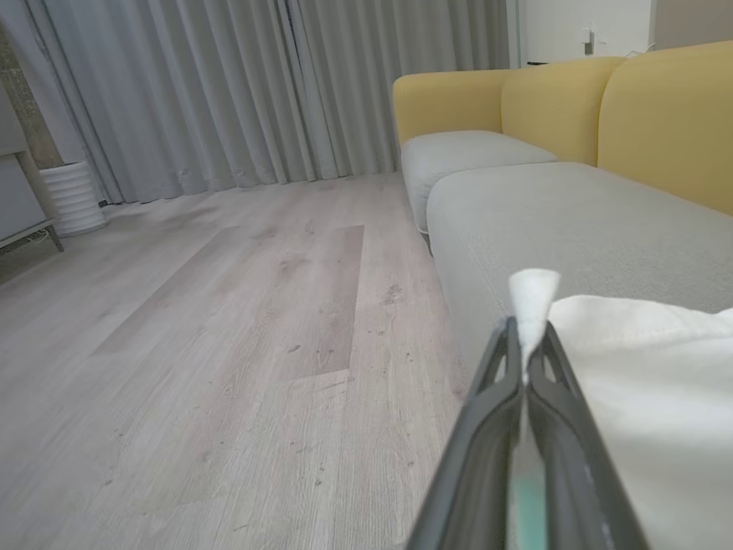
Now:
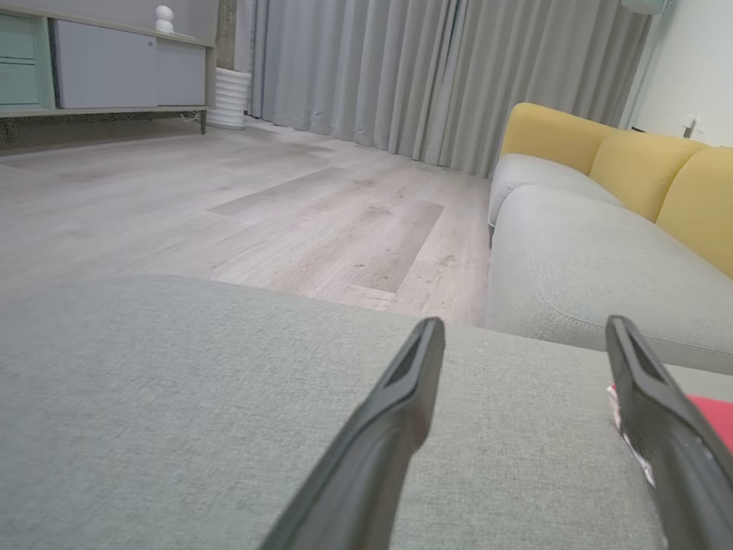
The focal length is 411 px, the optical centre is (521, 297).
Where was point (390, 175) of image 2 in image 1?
[291, 212]
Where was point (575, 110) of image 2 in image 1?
[459, 63]
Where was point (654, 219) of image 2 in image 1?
[595, 162]
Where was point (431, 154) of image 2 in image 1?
[326, 168]
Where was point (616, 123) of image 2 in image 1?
[506, 63]
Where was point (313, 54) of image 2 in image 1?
[148, 109]
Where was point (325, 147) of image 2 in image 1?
[207, 207]
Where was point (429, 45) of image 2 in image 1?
[272, 50]
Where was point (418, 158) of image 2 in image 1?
[315, 178]
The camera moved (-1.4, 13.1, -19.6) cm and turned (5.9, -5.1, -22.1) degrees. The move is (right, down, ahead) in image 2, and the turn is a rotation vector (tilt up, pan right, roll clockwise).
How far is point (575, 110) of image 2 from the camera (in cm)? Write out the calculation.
In image 1: (459, 63)
Lens distortion: small
With the camera's turn undone = (459, 63) rotated by (-5.9, 5.1, 22.1) degrees = (577, 116)
Parallax in y = 116 − 110 = 6 px, too small to triangulate
Depth ≈ 341.5 cm
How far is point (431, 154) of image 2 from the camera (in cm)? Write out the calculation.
In image 1: (326, 168)
Lens distortion: small
With the camera's turn undone = (326, 168) rotated by (-5.9, 5.1, 22.1) degrees = (424, 163)
Parallax in y = 163 − 154 = 9 px, too small to triangulate
Depth ≈ 347.5 cm
